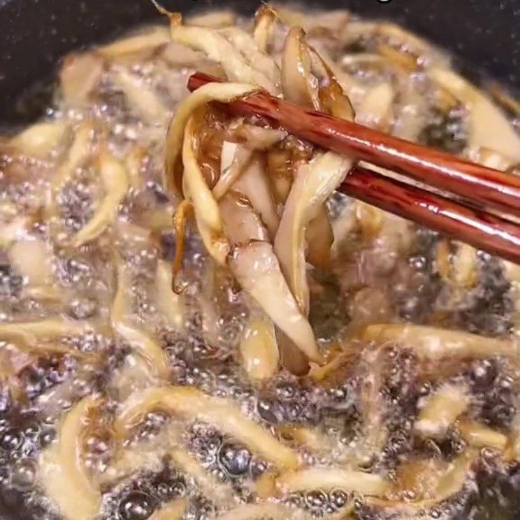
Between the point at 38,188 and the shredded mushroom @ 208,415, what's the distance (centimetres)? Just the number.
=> 9.8
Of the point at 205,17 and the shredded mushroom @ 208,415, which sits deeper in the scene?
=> point at 205,17
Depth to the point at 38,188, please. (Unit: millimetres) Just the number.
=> 417
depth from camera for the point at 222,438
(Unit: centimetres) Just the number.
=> 36.9
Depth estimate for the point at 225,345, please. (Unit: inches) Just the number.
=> 15.2
